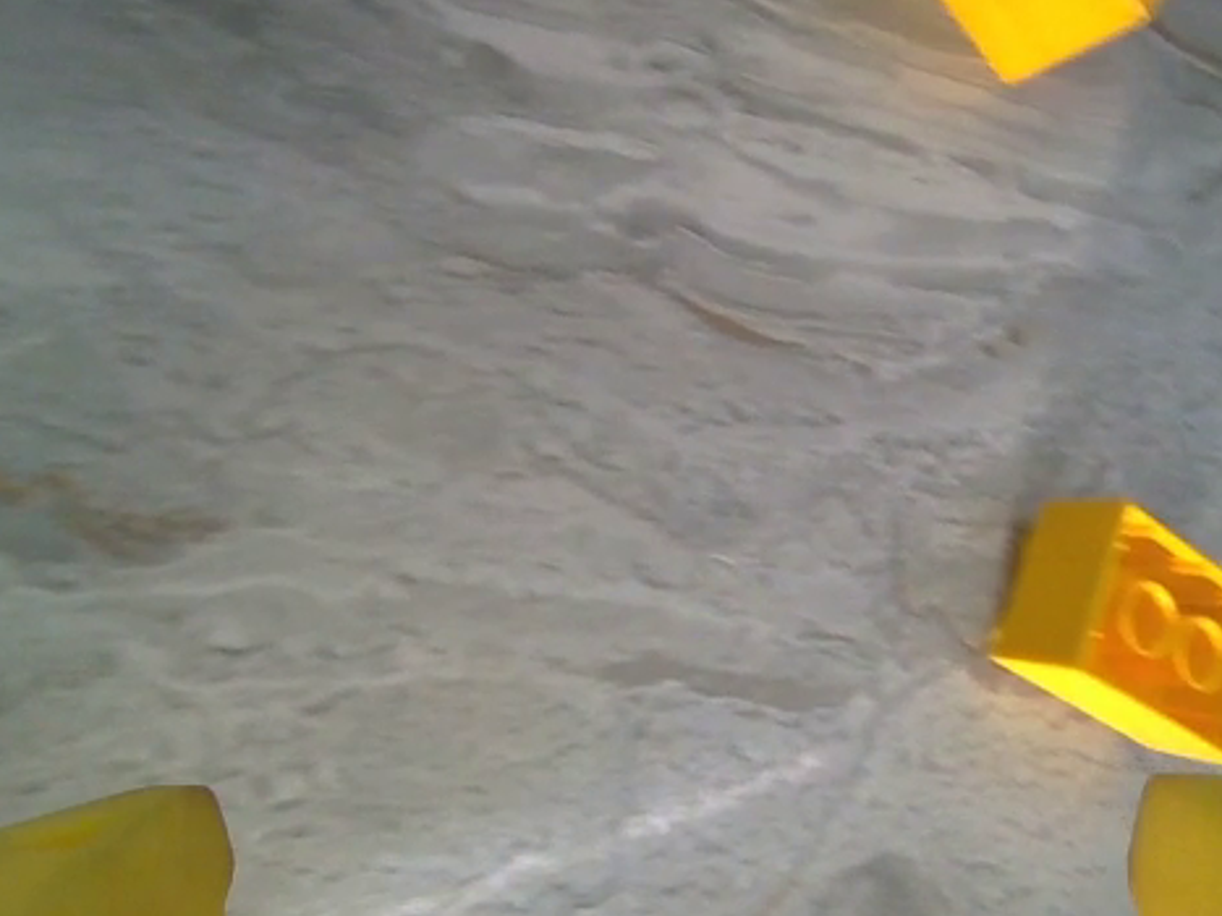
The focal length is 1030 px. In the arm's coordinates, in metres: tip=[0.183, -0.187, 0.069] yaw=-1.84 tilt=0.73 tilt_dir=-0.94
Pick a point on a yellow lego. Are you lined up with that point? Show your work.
Yellow lego: pixel (1131, 634)
Where the gripper would land, going straight down: (475, 741)
Offset right in the image ≈ 0.110 m
Offset up in the image ≈ 0.013 m
Image right, in the arm's axes = (cos(yaw), sin(yaw)) = (cos(-1.84), sin(-1.84)) = (-0.266, -0.964)
Image up, in the arm's axes = (-sin(yaw), cos(yaw)) = (0.964, -0.266)
Move = offset right × image right + offset up × image up = 0.110 × (-0.266, -0.964) + 0.013 × (0.964, -0.266) = (-0.017, -0.109) m
New position = tip + move = (0.183, -0.187) + (-0.017, -0.109) = (0.166, -0.296) m
Length of the move = √((-0.017)² + (-0.109)²) = 0.110 m
Lined up (within 0.02 m)? 0.110 ≥ 0.02, so no
